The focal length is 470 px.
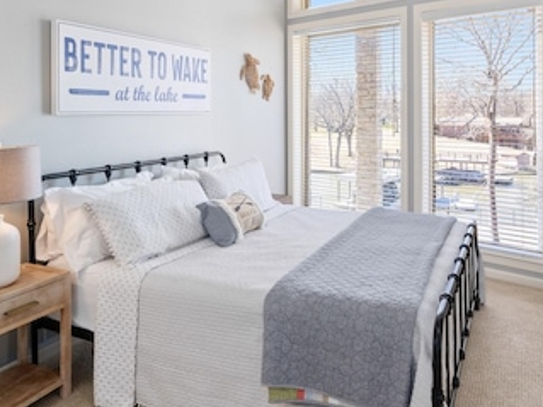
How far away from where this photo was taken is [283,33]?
199 inches

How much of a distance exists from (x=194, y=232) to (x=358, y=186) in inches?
101

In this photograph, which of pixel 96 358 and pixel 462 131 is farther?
pixel 462 131

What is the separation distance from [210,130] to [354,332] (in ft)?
8.73

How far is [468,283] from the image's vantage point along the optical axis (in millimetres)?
2945

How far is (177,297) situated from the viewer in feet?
7.52

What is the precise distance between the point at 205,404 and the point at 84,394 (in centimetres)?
77

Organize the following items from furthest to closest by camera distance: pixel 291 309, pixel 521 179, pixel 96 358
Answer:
pixel 521 179, pixel 96 358, pixel 291 309

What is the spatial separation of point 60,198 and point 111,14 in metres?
1.31

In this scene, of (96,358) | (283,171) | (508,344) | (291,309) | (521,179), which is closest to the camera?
(291,309)

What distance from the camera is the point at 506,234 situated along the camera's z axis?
419 centimetres

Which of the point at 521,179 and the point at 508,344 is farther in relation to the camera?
the point at 521,179

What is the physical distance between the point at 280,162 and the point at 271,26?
1.46 metres

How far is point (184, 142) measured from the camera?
12.7 ft

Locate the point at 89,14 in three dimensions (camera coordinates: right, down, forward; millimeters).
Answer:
(-1161, -1214, 2939)

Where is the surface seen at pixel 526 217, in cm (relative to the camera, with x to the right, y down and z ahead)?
(220, 10, 407)

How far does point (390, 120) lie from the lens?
4.64 m

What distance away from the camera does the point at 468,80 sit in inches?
163

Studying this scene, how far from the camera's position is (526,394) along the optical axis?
2.58 meters

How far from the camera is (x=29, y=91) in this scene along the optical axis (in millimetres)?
2704

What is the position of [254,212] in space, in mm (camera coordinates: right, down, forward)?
(-108, 41, 3172)

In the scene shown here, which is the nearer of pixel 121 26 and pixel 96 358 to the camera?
pixel 96 358

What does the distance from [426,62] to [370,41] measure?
67 cm
